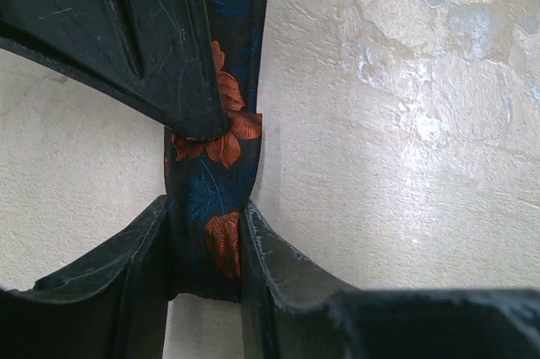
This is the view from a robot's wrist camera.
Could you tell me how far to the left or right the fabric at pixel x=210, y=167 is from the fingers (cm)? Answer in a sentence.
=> Compared with the fingertips, the fabric at pixel x=210, y=167 sits off to the side by 0.2 centimetres right.
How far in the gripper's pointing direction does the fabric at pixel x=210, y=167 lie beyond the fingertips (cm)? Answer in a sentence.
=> The forward offset of the fabric at pixel x=210, y=167 from the gripper's fingertips along the approach axis is 0.6 centimetres.
